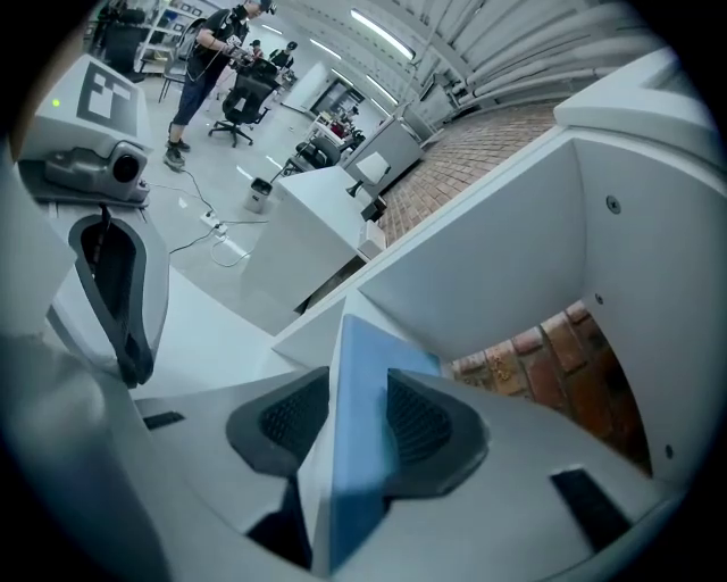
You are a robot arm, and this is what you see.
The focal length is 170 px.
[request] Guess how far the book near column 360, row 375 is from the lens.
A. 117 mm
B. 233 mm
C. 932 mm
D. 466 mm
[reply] A
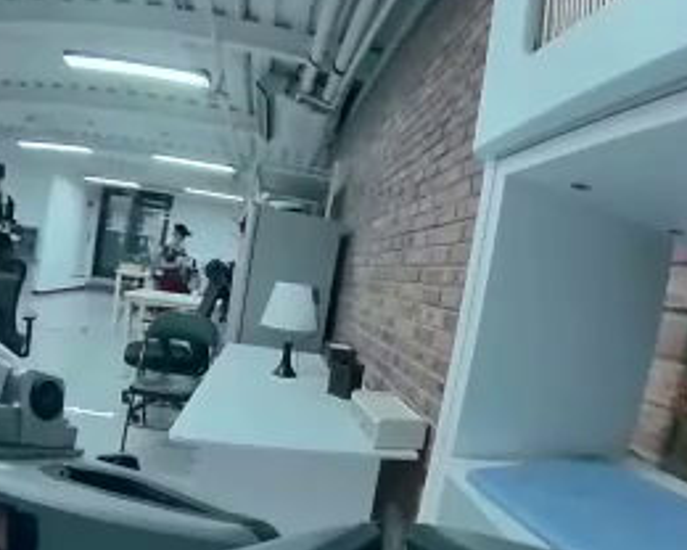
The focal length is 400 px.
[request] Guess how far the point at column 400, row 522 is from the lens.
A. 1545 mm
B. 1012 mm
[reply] B
